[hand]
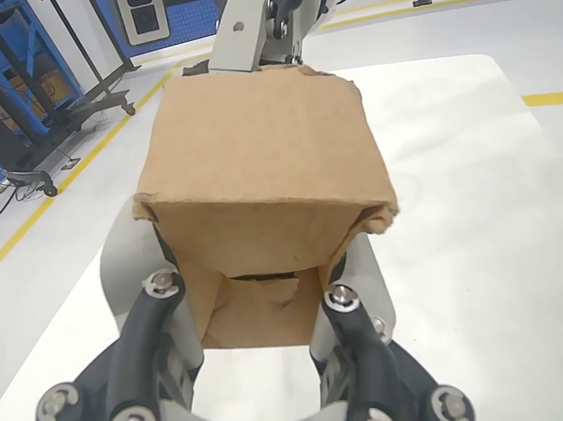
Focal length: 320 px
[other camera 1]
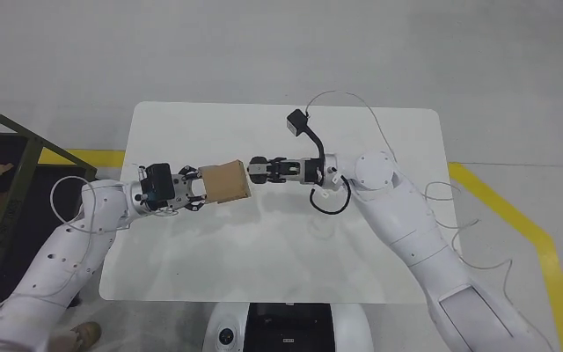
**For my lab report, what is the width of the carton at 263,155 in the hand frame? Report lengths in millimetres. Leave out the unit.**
61

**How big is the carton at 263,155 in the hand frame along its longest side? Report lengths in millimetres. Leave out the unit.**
101

